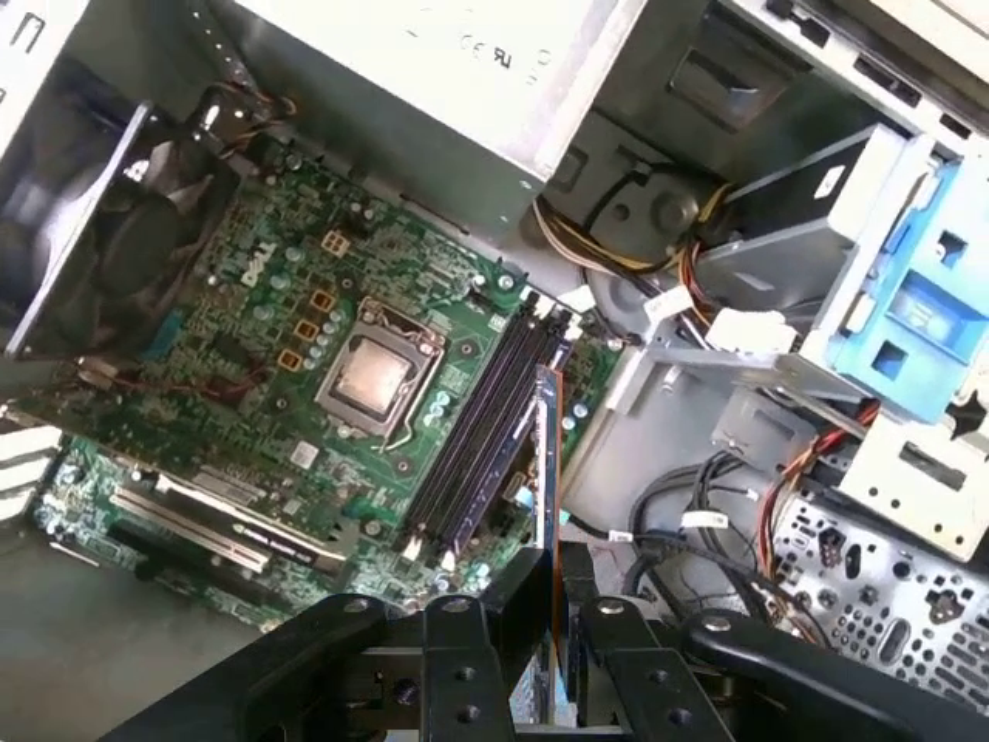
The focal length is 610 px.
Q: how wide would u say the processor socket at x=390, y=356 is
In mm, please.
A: Around 46 mm across.
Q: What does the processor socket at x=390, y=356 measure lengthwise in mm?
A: Looks like 66 mm.
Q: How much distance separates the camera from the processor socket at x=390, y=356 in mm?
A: The depth is 337 mm.
